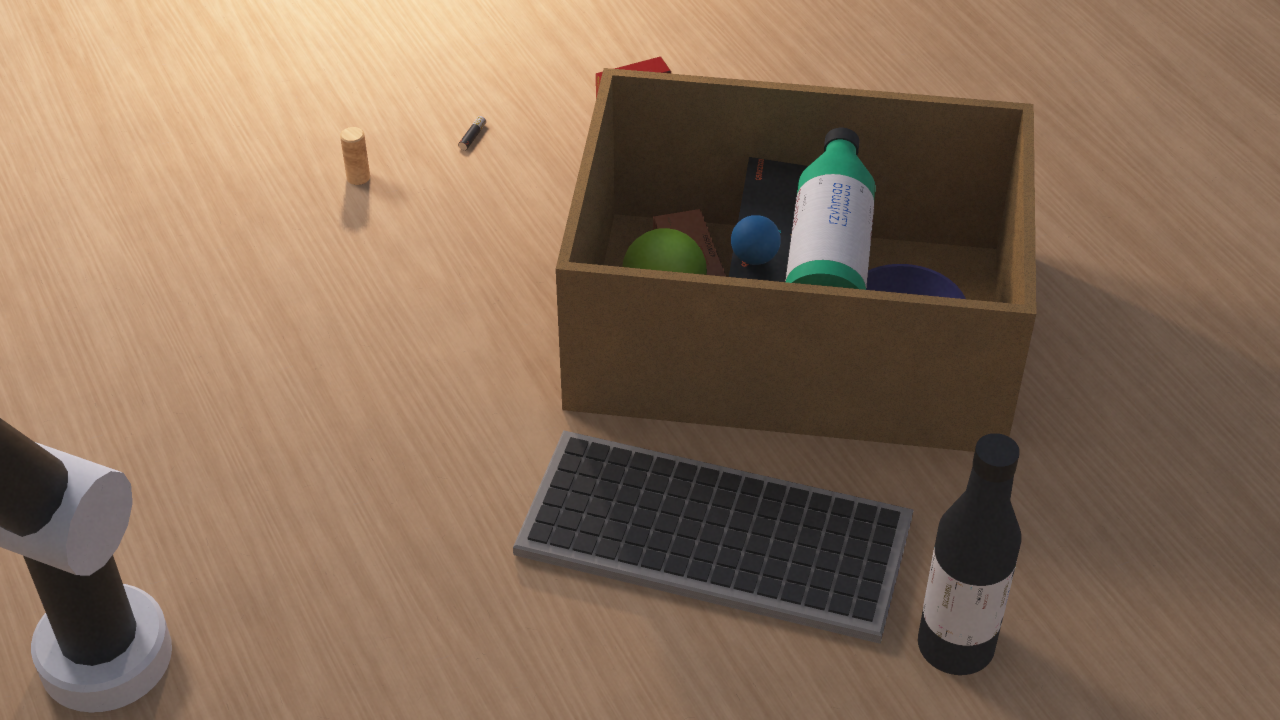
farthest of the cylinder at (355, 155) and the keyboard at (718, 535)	the cylinder
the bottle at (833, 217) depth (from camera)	1.52 m
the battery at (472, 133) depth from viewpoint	1.85 m
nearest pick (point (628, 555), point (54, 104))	point (628, 555)
